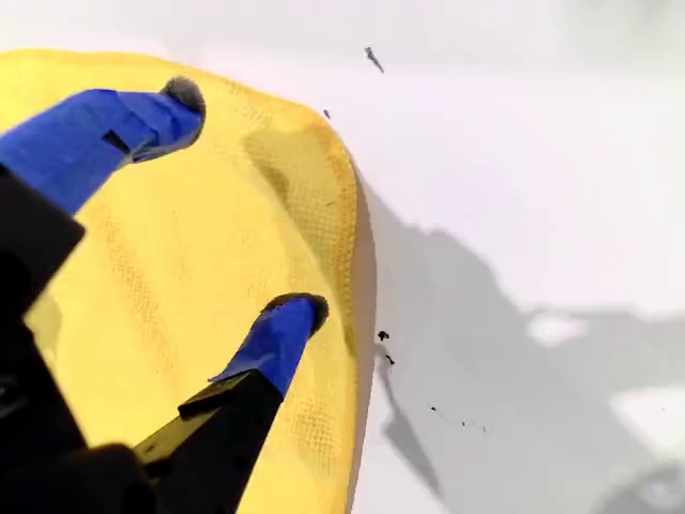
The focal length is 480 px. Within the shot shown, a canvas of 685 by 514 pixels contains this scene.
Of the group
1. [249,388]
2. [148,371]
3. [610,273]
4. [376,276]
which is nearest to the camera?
[249,388]

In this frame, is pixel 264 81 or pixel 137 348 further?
pixel 137 348

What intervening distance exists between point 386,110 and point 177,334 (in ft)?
0.46

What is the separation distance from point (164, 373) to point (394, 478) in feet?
0.40

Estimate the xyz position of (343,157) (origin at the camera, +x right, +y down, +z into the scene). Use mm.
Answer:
(-1, -33, 161)

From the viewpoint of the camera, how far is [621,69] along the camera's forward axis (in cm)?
11.7

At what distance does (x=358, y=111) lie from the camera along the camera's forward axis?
0.16 m

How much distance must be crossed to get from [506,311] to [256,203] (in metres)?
0.10

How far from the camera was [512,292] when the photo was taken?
14.5cm

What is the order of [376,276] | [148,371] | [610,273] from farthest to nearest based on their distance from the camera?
[148,371] → [376,276] → [610,273]

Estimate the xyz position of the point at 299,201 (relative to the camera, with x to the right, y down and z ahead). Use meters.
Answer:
(-0.016, -0.019, 0.168)

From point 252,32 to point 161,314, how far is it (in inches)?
5.16

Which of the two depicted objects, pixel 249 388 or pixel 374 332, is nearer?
pixel 249 388

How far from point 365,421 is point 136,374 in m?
0.13

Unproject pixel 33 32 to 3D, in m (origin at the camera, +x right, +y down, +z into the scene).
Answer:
(-0.164, -0.117, 0.253)

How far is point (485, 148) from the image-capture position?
0.14 meters

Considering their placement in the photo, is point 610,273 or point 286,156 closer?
point 610,273

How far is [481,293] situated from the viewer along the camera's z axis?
0.492ft

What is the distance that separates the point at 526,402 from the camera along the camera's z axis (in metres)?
0.15

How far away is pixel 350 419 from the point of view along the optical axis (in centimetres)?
17.9

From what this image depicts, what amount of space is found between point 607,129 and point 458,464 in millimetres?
114

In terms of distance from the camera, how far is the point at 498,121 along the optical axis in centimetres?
13.7

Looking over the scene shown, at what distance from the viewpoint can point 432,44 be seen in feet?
0.47
